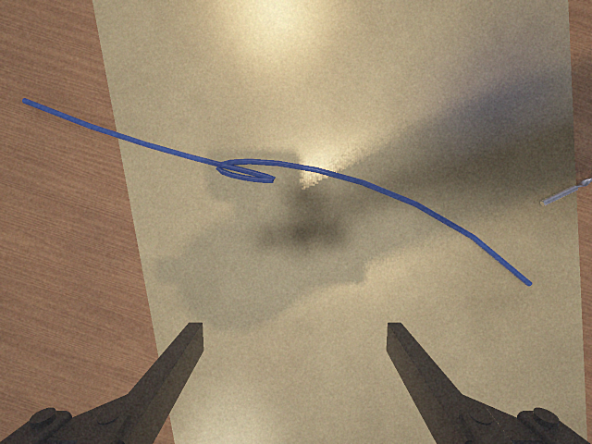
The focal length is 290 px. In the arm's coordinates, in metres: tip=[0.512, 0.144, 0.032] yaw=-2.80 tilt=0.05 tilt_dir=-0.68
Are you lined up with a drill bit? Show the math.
Drill bit: at (565, 192)
Going straight down, the gripper lands at: (298, 267)
Gap right in the picture ≈ 0.197 m
Gap up in the picture ≈ 0.061 m
Picture right, in the arm's axes = (cos(yaw), sin(yaw)) = (cos(-2.80), sin(-2.80)) = (-0.942, -0.335)
Picture up, in the arm's axes = (-sin(yaw), cos(yaw)) = (0.335, -0.942)
Move = gap right · picture right + gap up · picture up = 0.197 · (-0.942, -0.335) + 0.061 · (0.335, -0.942) = (-0.165, -0.123) m
Goal = tip + move = (0.512, 0.144) + (-0.165, -0.123) = (0.347, 0.021) m
Length of the move = √((-0.165)² + (-0.123)²) = 0.206 m
Lined up (within 0.02 m)? 0.206 ≥ 0.02, so no
